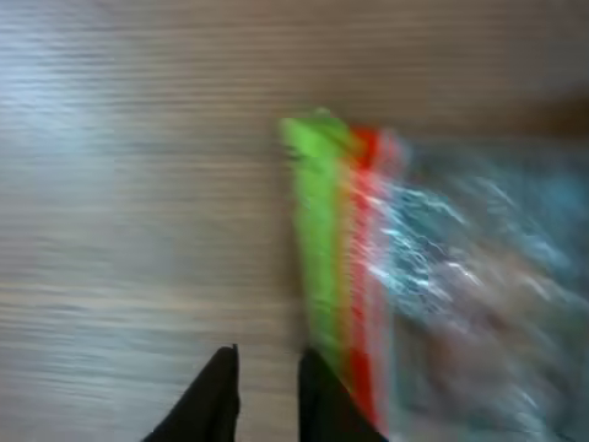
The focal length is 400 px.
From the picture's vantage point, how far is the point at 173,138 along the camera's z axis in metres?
0.102

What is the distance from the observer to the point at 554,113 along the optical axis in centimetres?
9.8

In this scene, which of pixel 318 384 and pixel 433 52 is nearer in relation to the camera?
pixel 318 384

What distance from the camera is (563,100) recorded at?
9.7 cm

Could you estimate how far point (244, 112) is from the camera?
0.099 meters

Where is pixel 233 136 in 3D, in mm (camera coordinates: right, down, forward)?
(-16, -22, 101)

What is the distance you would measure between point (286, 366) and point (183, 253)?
0.046 metres

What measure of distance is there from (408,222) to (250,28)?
5.9cm

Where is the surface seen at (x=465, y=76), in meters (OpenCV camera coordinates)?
(0.040, -0.034, 0.096)

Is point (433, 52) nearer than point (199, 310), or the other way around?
point (433, 52)

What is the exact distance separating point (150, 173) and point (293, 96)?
0.043 metres

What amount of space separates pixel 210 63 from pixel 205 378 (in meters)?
0.072

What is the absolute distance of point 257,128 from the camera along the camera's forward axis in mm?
100

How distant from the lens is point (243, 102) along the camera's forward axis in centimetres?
9.9

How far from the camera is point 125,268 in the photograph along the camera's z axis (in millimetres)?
112

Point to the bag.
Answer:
(468,270)

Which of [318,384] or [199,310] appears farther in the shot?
[199,310]

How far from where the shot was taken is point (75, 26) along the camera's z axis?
9.5 centimetres
